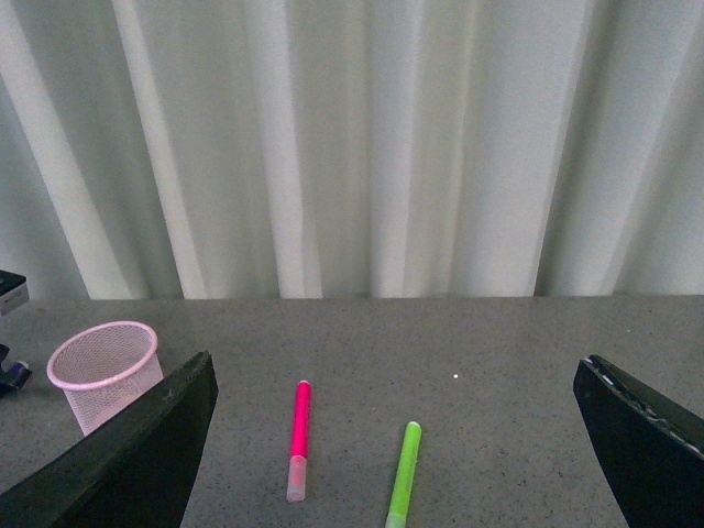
(1) Could you tell me how far apart the cup near (102, 369) and the pink pen near (299, 430) really are (cm)? A rough figure will do.
Solution: 20 centimeters.
(2) What's the depth of point (374, 496) in this frame (cm)? A rough figure will do.
Solution: 37 centimeters.
(3) Is the pink pen near (299, 430) in excess of 100 centimeters from the lens? Answer yes or no.
Solution: No.
(4) Let me check the distance from point (393, 34) to the green marker near (406, 468). Give it in cm. A rough figure will do.
Solution: 45 centimeters.
(5) what depth is the green marker near (406, 468) at
Give it in cm. A rough figure will do.
Solution: 39 centimeters.
(6) what depth is the cup near (102, 369) at
Give it in cm. A rough figure will do.
Solution: 42 centimeters.
(7) Would you say point (149, 211) is behind point (393, 34), depth-wise, from the camera's view? Answer yes or no.
Solution: Yes.
(8) Range to point (163, 255) (cm)? A rough figure will do.
Solution: 67 centimeters.
